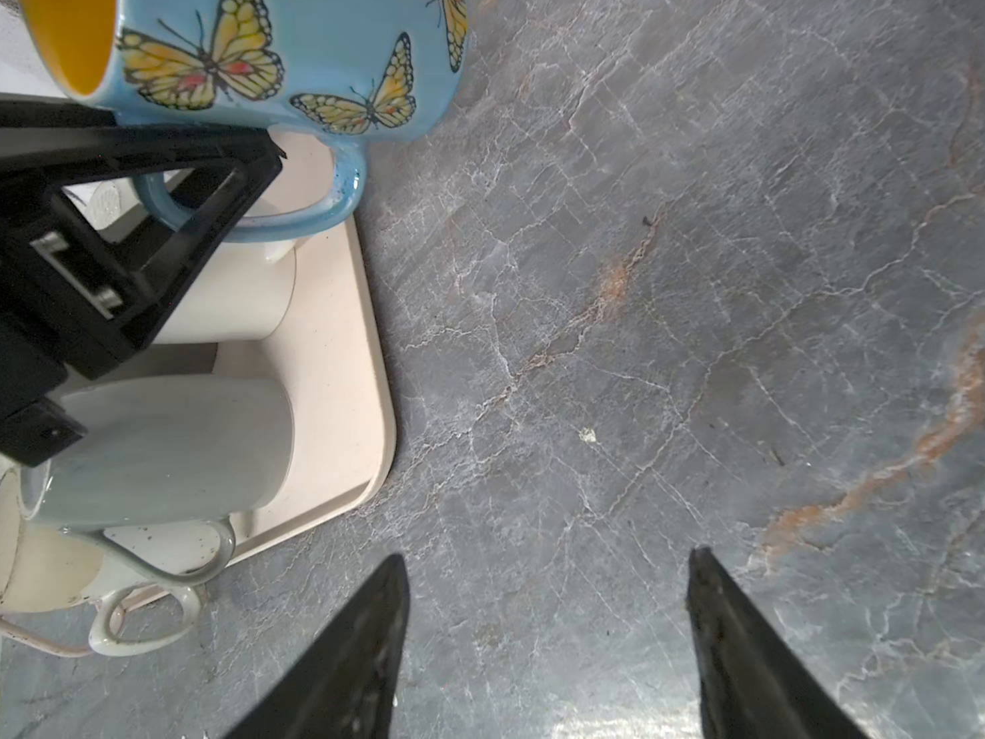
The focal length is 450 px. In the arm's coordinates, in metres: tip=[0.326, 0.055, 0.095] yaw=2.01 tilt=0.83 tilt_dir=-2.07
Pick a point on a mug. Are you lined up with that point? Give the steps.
Mug: at (308, 30)
Spot straight below the gripper: (668, 506)
Gap right in the picture ≈ -0.060 m
Gap up in the picture ≈ 0.132 m
Picture right, in the arm's axes = (cos(yaw), sin(yaw)) = (cos(2.01), sin(2.01)) = (-0.425, 0.905)
Picture up, in the arm's axes = (-sin(yaw), cos(yaw)) = (-0.905, -0.425)
Move = gap right × picture right + gap up × picture up = -0.060 × (-0.425, 0.905) + 0.132 × (-0.905, -0.425) = (-0.094, -0.110) m
Goal = tip + move = (0.326, 0.055) + (-0.094, -0.110) = (0.232, -0.055) m
Distance to move = √((-0.094)² + (-0.110)²) = 0.145 m
Lined up (within 0.02 m)? 0.145 ≥ 0.02, so no
